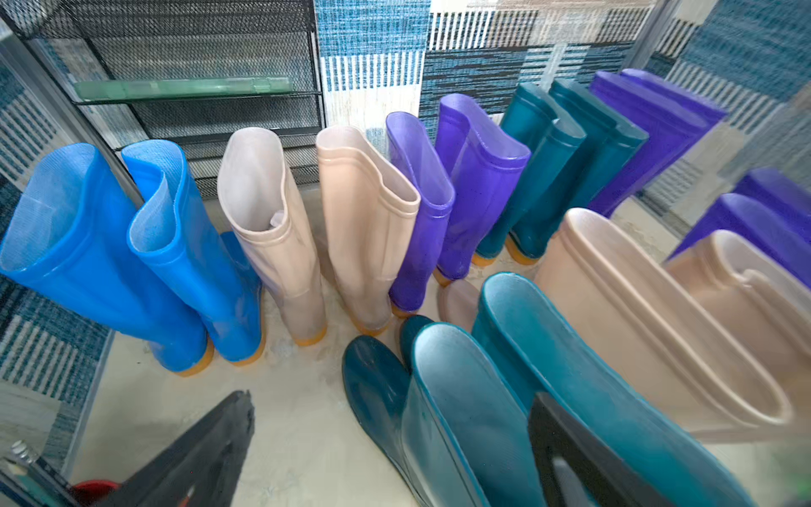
left/right distance from the fingertips to the blue boot at (173, 238)
Report lengths in cm. Round it. Count right as positive.
-17
How far to go forward till I'm level with the blue boot at (173, 238) (cm)? Round it.
14
L/R offset to the beige boot at (240, 191) from the tips (cm)? Round it. Count right as positive.
-14
How far is the beige boot at (240, 191) in front of your fingers, counting only the direction they point (cm)? Round it.
20
